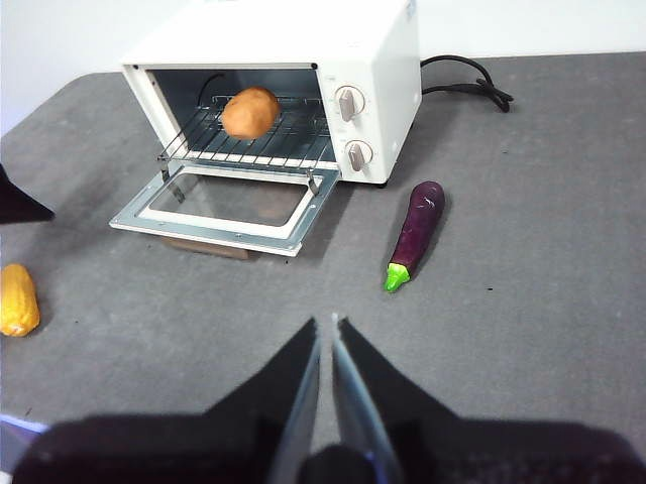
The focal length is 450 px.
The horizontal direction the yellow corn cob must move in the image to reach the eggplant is right.
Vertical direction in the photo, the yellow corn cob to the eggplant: up.
